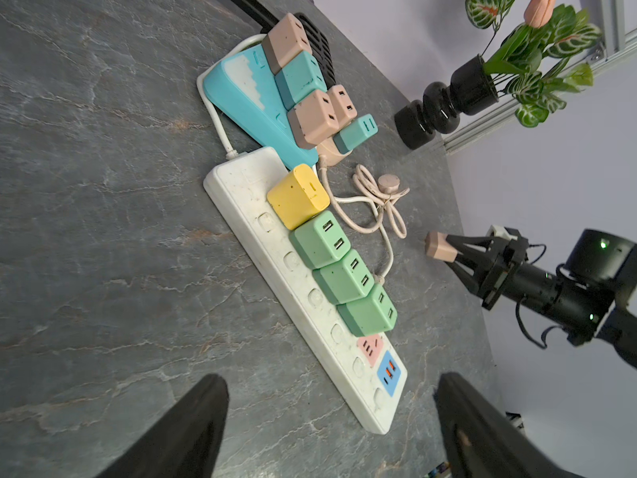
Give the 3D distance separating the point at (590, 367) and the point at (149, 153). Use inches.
about 32.3 inches
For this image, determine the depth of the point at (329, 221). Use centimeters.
about 23.8 centimeters
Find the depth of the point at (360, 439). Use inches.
about 11.3 inches
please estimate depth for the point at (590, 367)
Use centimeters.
about 53.0 centimeters
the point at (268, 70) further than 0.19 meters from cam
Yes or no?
yes
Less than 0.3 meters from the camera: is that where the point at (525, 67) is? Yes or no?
no
